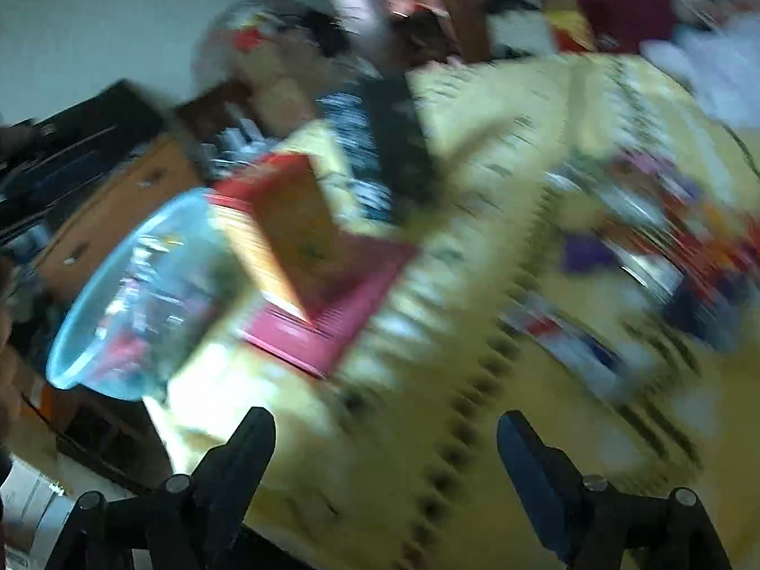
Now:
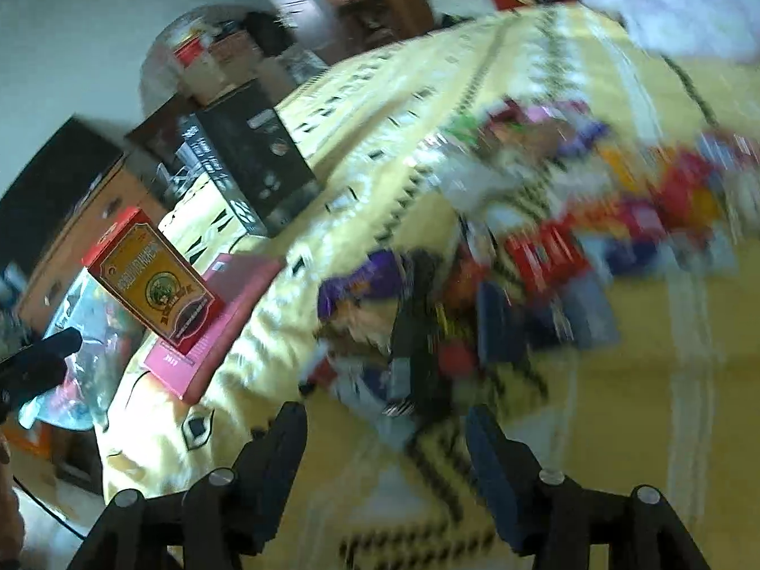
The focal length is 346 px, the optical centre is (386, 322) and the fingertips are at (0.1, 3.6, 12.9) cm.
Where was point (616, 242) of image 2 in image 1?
[731, 274]
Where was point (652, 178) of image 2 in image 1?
[741, 234]
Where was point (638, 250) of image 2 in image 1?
[742, 283]
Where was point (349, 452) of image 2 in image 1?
[565, 411]
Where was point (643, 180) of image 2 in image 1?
[735, 234]
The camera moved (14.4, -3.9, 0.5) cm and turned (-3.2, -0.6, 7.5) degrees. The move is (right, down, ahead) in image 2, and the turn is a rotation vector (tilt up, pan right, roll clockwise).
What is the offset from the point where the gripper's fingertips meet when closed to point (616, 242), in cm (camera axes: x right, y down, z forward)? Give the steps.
Same point in image 1: (731, 274)
Lens distortion: too large to triangulate
Estimated depth ≈ 17.8 cm
Right of the camera ≈ 14.4 cm
Down from the camera ≈ -5.0 cm
Offset = (right, down, depth) - fingertips = (14.4, -5.0, 17.8) - (0.1, 3.6, 12.9) = (14.3, -8.6, 4.9) cm
Between the fingers? no
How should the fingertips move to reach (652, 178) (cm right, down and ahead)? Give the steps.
Same point in image 1: (741, 234)
Lens distortion: too large to triangulate
Estimated depth ≈ 17.2 cm
Right of the camera ≈ 18.6 cm
Down from the camera ≈ -10.1 cm
Offset = (right, down, depth) - fingertips = (18.6, -10.1, 17.2) - (0.1, 3.6, 12.9) = (18.5, -13.7, 4.3) cm
Between the fingers? no
